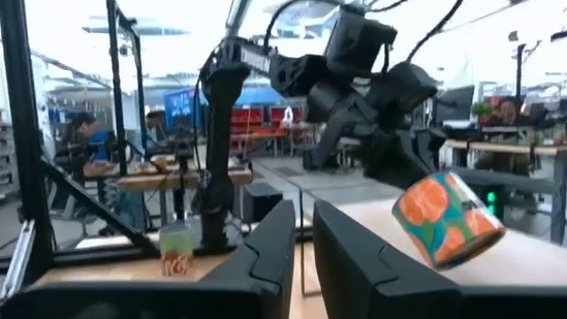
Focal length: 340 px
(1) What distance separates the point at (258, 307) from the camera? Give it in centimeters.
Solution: approx. 3.4 centimeters
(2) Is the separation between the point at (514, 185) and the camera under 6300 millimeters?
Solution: yes
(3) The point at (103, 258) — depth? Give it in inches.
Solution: approx. 27.7 inches
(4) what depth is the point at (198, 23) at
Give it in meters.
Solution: approx. 4.844 meters
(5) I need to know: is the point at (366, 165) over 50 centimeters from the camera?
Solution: no
